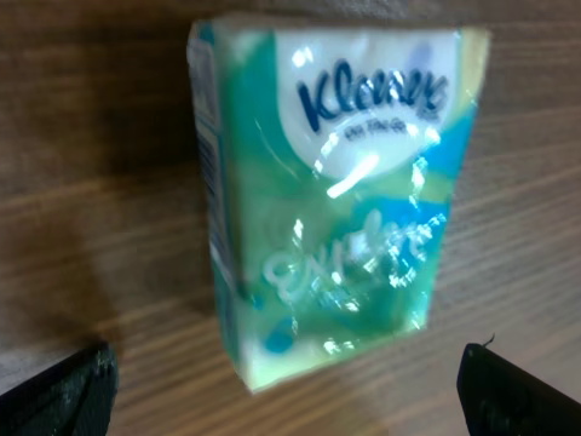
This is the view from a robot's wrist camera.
**Question:** The green-and-white tissue pack @ (335, 103): nearer than 2.5cm to the end effector's fingertips?
**Answer:** no

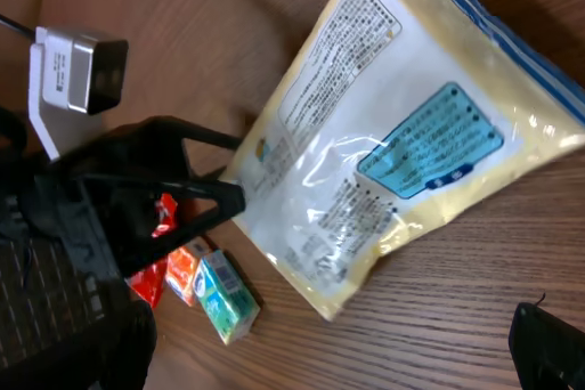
**Question:** The red snack bag @ (147, 281): nearer than 90cm to the end effector's fingertips?
**Answer:** yes

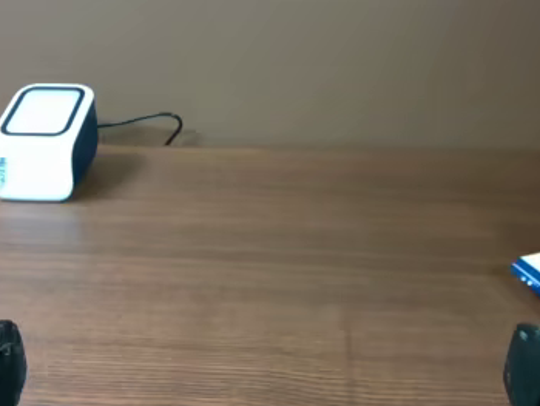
**Question:** The white barcode scanner @ (39, 155): nearer than 78cm to the end effector's fingertips?
**Answer:** yes

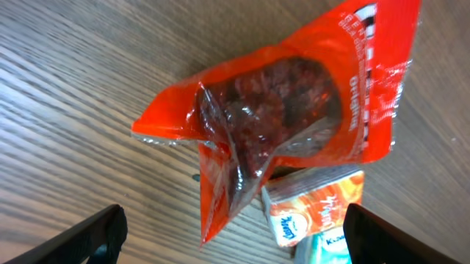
**Question:** The red crinkly snack bag @ (291, 106): nearer than 10cm to the end effector's fingertips?
**Answer:** yes

